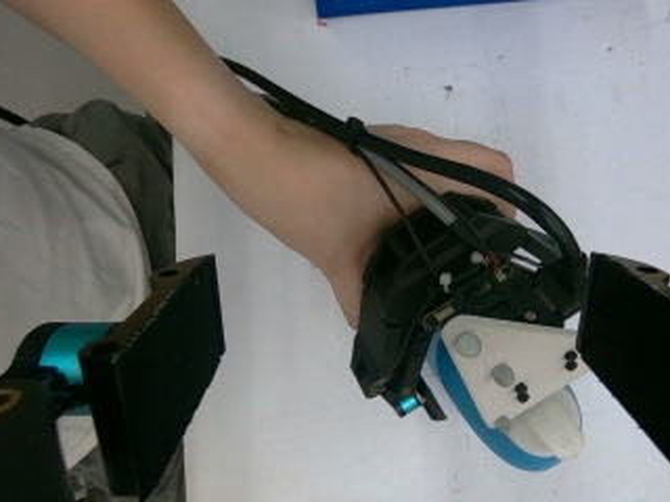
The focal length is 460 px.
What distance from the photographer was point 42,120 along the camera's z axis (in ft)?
1.516

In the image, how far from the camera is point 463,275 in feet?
0.556

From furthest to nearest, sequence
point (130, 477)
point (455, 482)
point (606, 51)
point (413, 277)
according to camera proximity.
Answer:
point (606, 51) > point (455, 482) > point (413, 277) > point (130, 477)

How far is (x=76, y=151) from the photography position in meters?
0.444

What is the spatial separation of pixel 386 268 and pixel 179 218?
0.895 feet

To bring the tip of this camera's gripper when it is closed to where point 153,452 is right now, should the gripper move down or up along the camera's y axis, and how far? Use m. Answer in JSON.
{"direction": "down", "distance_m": 0.026}

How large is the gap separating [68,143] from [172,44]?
303mm

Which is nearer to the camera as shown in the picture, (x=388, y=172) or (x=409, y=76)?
(x=388, y=172)

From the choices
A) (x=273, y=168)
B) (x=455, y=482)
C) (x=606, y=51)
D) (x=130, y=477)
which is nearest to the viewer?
(x=130, y=477)

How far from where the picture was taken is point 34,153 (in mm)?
413

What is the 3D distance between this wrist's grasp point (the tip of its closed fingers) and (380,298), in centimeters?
9.1

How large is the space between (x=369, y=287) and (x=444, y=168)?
0.064 m

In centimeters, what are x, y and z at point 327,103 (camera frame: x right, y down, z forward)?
(-0.6, -13.6, 42.1)

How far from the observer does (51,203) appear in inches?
15.46

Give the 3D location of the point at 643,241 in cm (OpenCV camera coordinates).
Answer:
(26.9, -0.8, 38.5)

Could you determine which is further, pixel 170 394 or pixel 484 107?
pixel 484 107

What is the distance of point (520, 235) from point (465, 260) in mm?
23

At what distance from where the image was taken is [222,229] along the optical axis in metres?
0.413

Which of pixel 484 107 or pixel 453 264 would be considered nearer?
pixel 453 264

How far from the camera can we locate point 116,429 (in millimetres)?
66

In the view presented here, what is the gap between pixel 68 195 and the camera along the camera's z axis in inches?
16.27

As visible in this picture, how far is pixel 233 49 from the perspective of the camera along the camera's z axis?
43.5 centimetres

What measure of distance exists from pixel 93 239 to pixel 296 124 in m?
0.283

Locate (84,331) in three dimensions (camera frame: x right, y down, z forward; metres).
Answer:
(-0.041, 0.013, 0.077)

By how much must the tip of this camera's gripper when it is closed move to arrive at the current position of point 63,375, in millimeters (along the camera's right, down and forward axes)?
(-55, 13, -41)

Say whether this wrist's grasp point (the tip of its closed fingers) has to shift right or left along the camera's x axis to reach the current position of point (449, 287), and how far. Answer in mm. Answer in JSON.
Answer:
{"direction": "right", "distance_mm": 30}

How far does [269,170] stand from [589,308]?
0.151 meters
